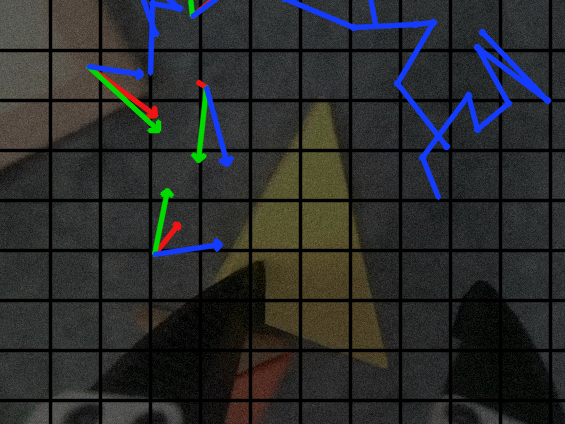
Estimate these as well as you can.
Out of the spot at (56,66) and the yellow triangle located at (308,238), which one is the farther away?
The more distant is the yellow triangle located at (308,238).

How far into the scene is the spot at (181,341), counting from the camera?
It's roughly 3.6 inches from the lens.

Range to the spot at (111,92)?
About 3.7 inches from the camera.

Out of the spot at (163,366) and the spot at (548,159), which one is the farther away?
That would be the spot at (548,159).

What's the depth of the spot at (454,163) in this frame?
Somewhere near 5.1 inches.

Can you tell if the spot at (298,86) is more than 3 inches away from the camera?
yes

